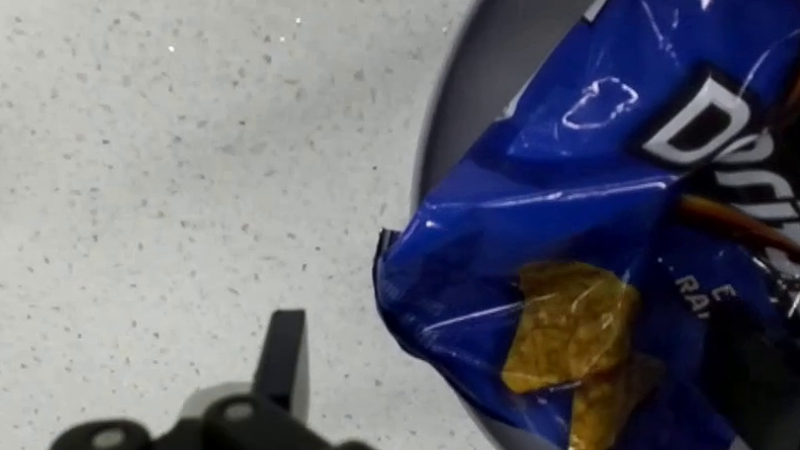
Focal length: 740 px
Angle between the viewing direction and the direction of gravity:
28 degrees
